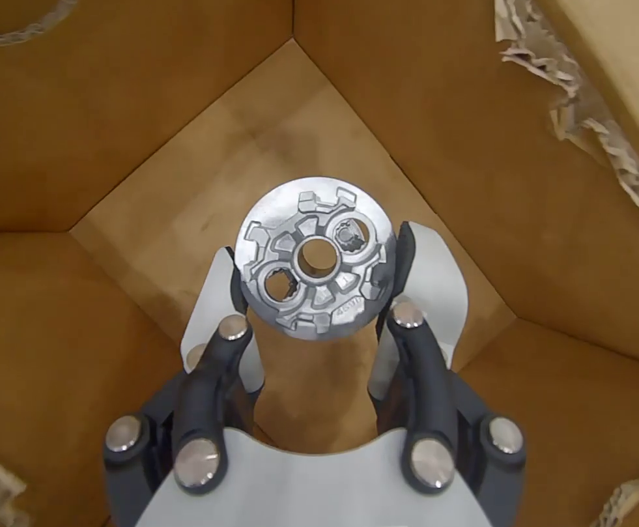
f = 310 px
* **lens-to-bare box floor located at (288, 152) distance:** 9.2 inches
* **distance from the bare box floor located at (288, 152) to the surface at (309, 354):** 6.1 inches
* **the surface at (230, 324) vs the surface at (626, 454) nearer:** the surface at (230, 324)
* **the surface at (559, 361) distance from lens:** 8.1 inches
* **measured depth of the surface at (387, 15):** 5.0 inches
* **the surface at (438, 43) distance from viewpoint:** 4.6 inches
